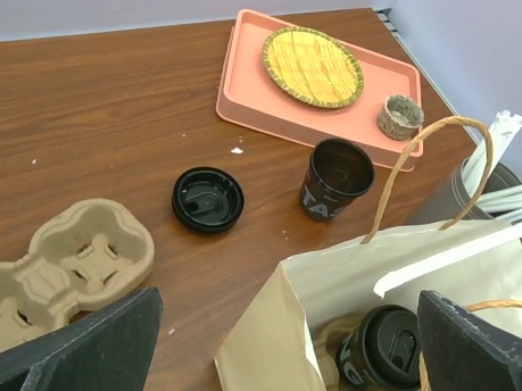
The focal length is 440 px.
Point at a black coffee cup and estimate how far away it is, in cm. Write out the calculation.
Position in the image: (377, 358)
Endpoints: (377, 388), (379, 307)
Apparent span = sqrt((379 - 377)^2 + (388 - 307)^2) = 81 px
Physical span ≈ 7.9 cm
Distance from the camera = focal length * physical span / apparent span = 440 * 7.9 / 81 = 42.9 cm
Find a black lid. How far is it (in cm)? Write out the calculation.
Position in the image: (207, 200)
Endpoints: (172, 200), (243, 200)
Apparent span = 243 - 172 = 71 px
Physical span ≈ 8.9 cm
Distance from the camera = focal length * physical span / apparent span = 440 * 8.9 / 71 = 55.2 cm
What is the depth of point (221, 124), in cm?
66.5
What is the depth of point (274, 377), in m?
0.331
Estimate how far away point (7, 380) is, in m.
0.075
